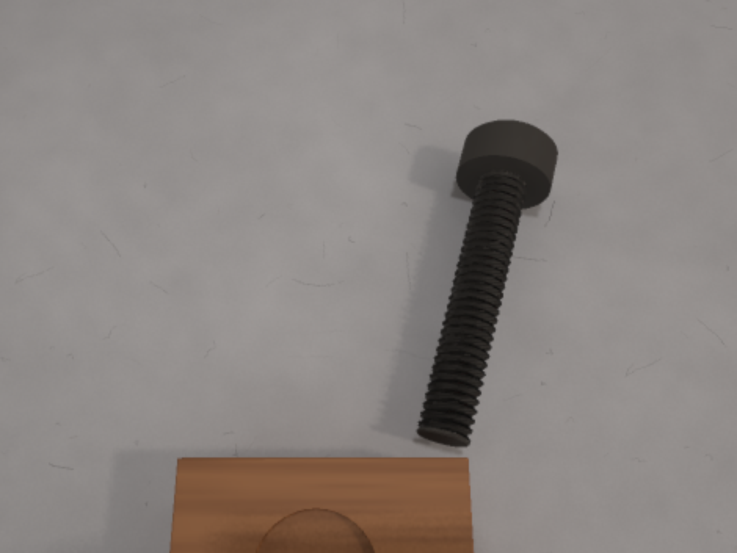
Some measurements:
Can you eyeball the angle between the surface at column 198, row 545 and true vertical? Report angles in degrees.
approximately 90 degrees

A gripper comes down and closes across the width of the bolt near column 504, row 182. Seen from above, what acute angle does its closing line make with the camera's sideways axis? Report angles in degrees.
approximately 12 degrees

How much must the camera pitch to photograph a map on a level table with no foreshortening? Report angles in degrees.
approximately 23 degrees

